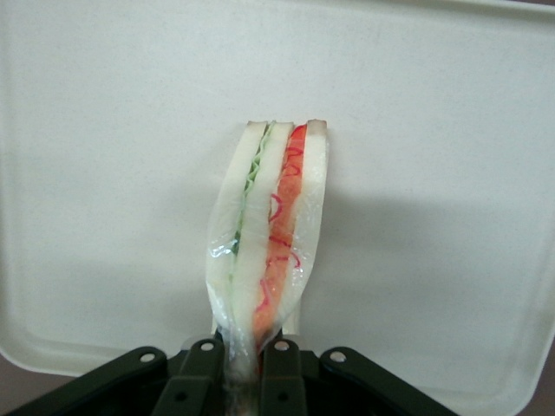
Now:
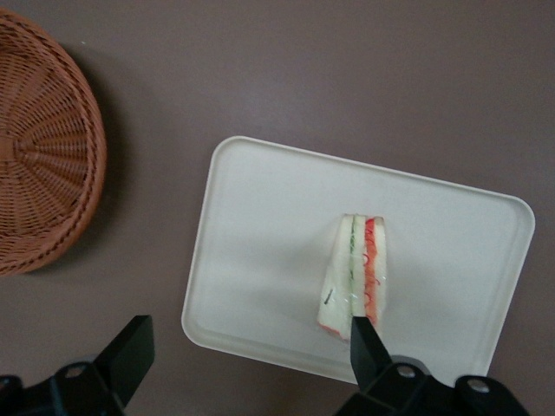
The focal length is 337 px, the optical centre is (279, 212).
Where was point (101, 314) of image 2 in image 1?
out of view
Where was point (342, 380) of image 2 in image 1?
hidden
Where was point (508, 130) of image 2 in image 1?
out of view
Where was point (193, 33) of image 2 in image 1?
out of view
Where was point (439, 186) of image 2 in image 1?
[442, 25]
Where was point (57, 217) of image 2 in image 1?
out of view
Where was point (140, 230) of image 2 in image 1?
out of view
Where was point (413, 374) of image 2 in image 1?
on the gripper
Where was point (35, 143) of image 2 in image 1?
out of view
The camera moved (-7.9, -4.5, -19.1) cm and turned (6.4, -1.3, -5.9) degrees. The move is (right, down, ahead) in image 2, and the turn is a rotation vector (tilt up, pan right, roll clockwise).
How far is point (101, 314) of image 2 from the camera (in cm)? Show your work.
Same point in image 1: out of view, so can't triangulate
Depth by eye ≈ 43.5 cm
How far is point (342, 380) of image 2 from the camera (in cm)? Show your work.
Same point in image 1: hidden, so can't triangulate
Depth by eye ≈ 42.4 cm
